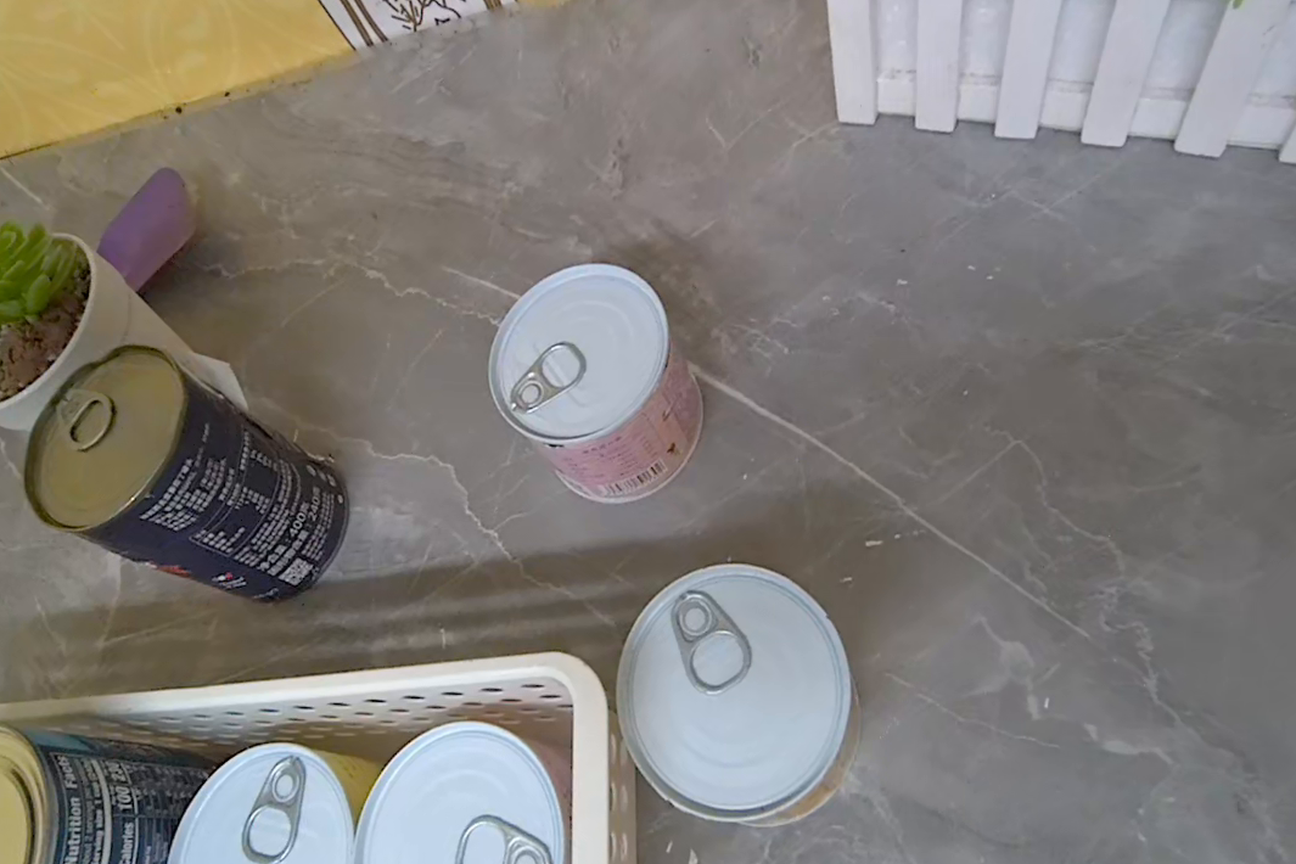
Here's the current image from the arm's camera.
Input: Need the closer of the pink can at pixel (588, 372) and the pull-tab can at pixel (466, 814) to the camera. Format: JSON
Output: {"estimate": "pull-tab can"}
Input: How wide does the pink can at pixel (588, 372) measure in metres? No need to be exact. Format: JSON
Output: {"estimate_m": 0.07}
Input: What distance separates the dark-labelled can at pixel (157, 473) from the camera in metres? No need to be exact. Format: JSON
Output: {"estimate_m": 0.31}
